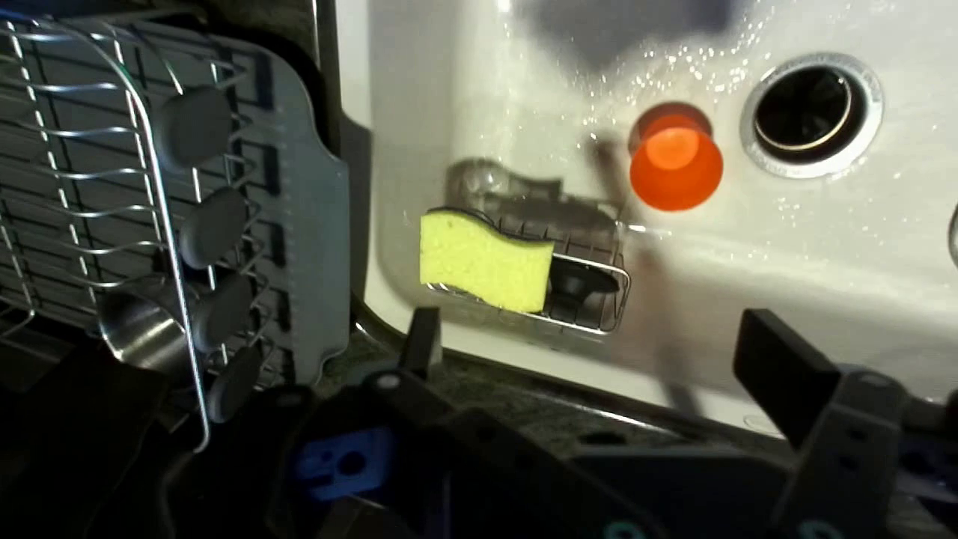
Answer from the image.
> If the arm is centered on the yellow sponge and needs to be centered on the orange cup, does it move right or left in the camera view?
right
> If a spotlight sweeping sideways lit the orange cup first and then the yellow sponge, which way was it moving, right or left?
left
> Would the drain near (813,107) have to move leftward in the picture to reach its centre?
yes
